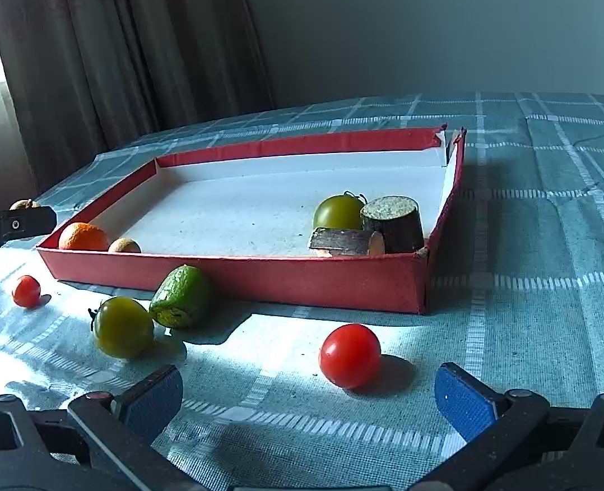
(1) In the actual world, the table at pixel [566, 255] is how far from the small red tomato at pixel [27, 290]? A rough figure will do.
Solution: approx. 38 centimeters
(2) Compare the small red tomato at pixel [27, 290] with the table at pixel [566, 255]: which one is closer to the camera?
Solution: the table
(3) Say the depth of the green fruit at pixel [181, 295]. A rough figure will do.
Solution: approx. 22 centimeters
(4) Using depth, how far is the green fruit at pixel [181, 295] from the point at [111, 216]? A rough figure will do.
Solution: approx. 22 centimeters
(5) Does the point at [110, 343] appear deeper in the image than the point at [432, 27]?
Solution: no
